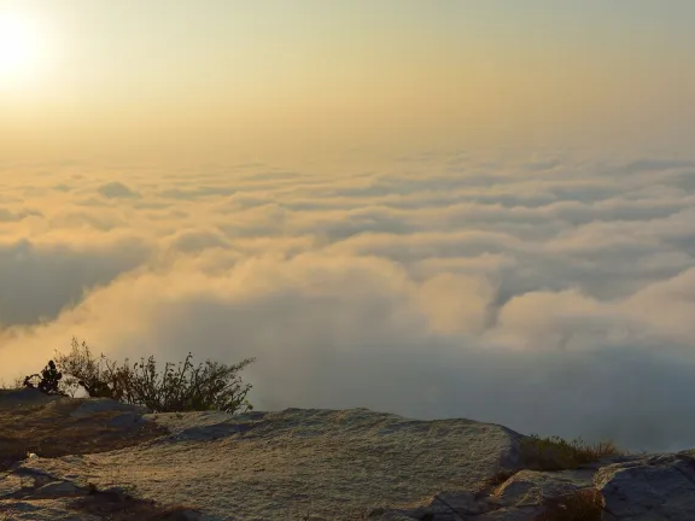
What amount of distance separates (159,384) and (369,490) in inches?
309

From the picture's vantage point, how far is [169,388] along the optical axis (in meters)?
14.3

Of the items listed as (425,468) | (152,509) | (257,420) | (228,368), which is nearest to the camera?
(152,509)

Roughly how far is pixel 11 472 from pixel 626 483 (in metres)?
5.76

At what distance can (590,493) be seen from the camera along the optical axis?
7.03m

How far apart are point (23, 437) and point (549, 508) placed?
6.73m

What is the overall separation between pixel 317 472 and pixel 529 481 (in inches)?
79.5

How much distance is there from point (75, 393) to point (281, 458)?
308 inches

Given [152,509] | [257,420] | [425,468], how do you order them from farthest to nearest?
[257,420] > [425,468] > [152,509]

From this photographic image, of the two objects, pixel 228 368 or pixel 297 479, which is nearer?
pixel 297 479

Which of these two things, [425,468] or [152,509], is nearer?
[152,509]

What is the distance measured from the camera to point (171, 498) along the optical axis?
22.7 ft

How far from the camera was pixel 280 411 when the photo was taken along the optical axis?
10644 mm

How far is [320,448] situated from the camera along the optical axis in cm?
882

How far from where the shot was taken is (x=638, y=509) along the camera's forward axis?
667cm

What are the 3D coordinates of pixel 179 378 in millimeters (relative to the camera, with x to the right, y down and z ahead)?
(-3126, 2188, 14498)

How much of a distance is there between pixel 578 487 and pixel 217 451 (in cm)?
399

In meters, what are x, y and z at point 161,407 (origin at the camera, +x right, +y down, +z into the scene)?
(-3.37, 2.66, 14.12)

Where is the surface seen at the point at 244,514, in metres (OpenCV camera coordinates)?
(-0.88, 2.16, 6.65)

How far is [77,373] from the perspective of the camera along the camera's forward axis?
15132mm

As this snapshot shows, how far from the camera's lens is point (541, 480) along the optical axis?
7512 millimetres

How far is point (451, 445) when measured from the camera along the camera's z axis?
874 centimetres

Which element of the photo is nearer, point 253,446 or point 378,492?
point 378,492
